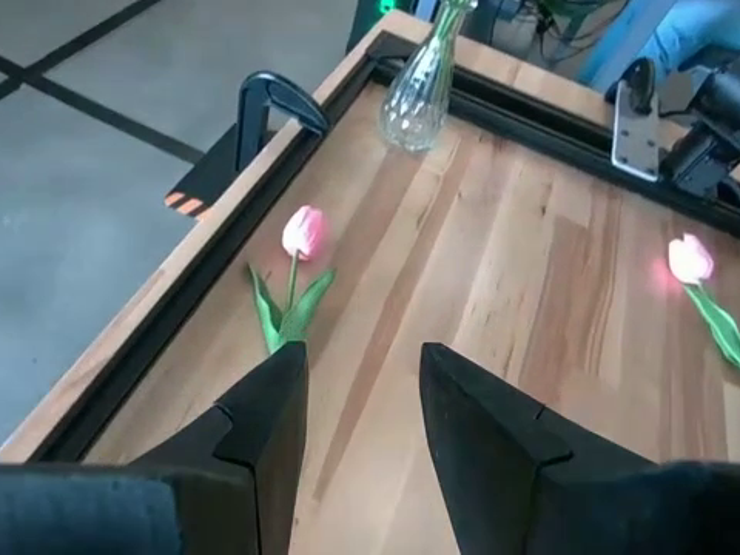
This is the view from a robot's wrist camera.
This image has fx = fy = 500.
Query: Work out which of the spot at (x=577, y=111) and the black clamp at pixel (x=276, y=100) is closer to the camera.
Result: the black clamp at pixel (x=276, y=100)
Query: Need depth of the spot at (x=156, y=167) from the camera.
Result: 1578 mm
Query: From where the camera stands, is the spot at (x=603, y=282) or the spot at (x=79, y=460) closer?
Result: the spot at (x=79, y=460)
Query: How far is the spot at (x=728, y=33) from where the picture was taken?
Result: 1541 mm
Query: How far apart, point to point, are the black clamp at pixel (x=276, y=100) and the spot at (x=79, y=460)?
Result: 351 mm
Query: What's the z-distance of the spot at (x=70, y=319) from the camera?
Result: 1203 mm
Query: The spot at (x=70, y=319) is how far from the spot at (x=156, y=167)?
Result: 604 mm
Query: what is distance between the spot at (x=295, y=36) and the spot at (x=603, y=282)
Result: 2158 mm
